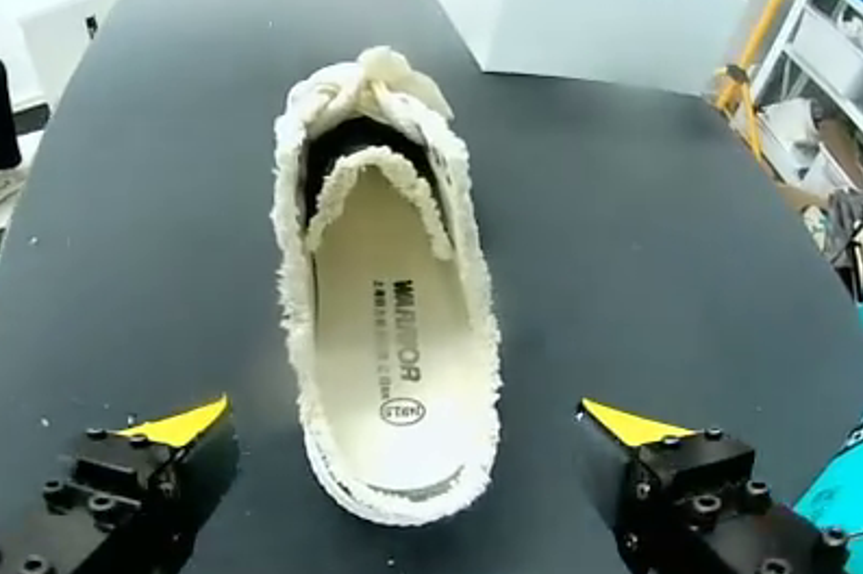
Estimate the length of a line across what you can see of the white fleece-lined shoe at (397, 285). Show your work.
Physical span: about 7.2 cm
Opposite edges: (282, 305), (488, 271)
Span in the image = sqrt((488 - 282)^2 + (305 - 271)^2) = 209 px
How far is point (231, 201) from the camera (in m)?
0.257
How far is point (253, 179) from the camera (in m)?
0.270
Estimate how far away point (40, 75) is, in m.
0.866
